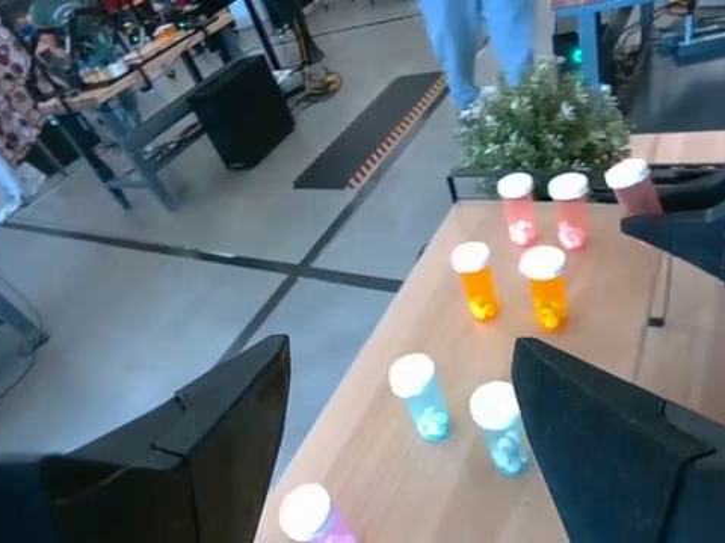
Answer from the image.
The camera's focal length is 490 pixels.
approach-axis distance from the gripper tips to the small pink bottle at (570, 183)	11.2 inches
gripper lateral delta to the small pink bottle at (570, 183)	right by 5.8 inches
